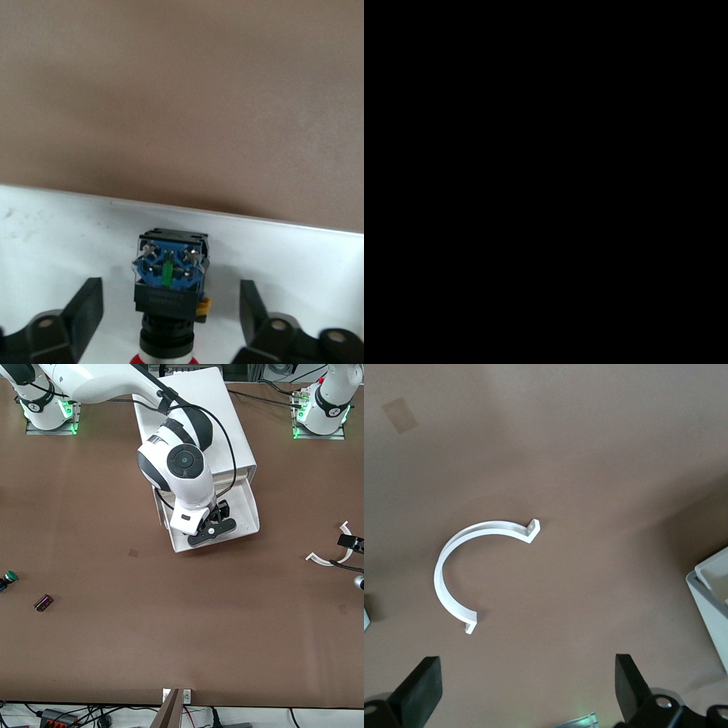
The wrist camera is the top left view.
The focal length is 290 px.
tool tip to the red button at (169, 269): 11 millimetres
